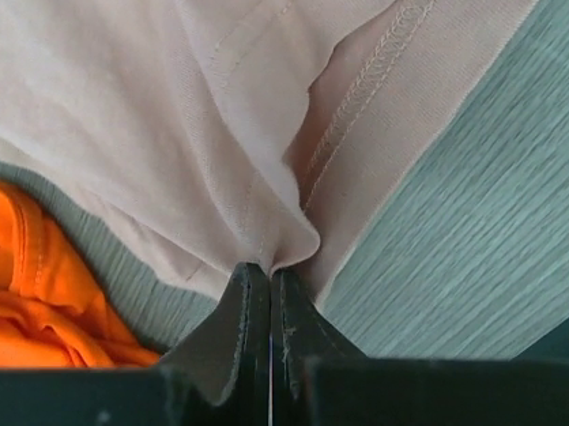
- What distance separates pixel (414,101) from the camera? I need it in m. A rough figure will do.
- Approx. 0.16 m
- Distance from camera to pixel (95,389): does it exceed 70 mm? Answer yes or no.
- No
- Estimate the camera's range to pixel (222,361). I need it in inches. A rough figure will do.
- Approx. 3 in
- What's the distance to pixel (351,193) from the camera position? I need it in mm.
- Approx. 170 mm
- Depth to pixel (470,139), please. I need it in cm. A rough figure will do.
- Approx. 17 cm
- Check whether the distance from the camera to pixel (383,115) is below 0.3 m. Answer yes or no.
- Yes
